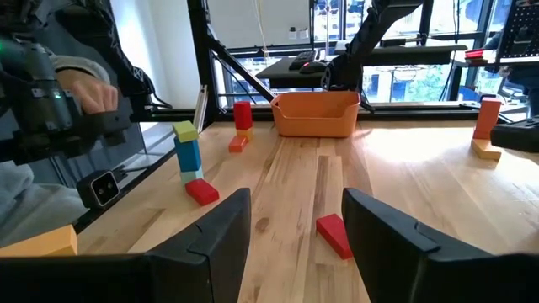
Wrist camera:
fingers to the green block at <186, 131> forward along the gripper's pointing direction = 306 millimeters
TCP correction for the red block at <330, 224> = right by 57 millimeters and down by 147 millimeters
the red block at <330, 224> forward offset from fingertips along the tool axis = 191 millimeters
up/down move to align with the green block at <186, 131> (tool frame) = down by 62 millimeters
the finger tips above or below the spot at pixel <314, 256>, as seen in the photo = above
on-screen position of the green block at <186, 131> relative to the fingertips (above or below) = above
